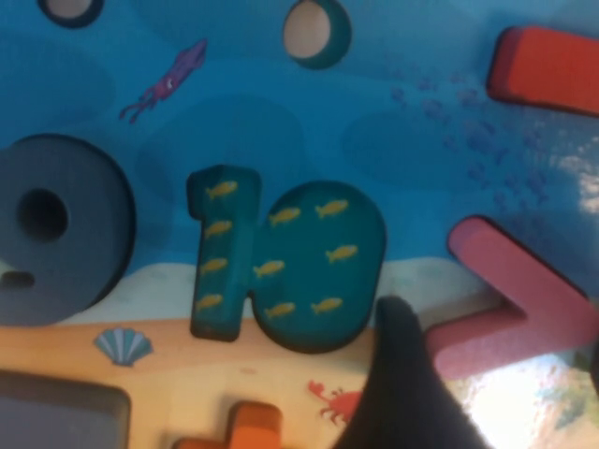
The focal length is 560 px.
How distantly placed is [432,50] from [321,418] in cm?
8.4

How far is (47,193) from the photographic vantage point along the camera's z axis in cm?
11.2

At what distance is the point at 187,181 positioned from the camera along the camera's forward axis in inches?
4.52

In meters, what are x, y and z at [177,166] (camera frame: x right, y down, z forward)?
(-0.023, -0.013, 0.114)

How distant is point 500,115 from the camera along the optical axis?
10.9cm

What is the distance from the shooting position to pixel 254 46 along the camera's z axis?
0.349 feet

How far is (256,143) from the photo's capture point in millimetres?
112

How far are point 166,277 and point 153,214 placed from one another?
14mm

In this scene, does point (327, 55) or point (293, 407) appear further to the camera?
point (293, 407)

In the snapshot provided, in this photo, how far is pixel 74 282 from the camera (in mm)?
116

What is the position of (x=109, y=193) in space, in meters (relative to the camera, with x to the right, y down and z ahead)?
(-0.036, -0.007, 0.111)

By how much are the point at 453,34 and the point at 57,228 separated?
8.5 centimetres

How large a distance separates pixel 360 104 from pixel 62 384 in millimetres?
90

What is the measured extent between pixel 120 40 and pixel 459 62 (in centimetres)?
6.3

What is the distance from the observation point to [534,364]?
126 millimetres

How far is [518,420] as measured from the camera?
130mm

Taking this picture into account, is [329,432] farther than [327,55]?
Yes

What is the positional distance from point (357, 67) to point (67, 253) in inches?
2.67

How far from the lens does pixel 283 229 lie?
0.389 ft

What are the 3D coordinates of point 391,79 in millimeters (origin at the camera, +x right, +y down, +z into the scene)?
(19, -29, 108)

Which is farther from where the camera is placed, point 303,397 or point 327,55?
point 303,397
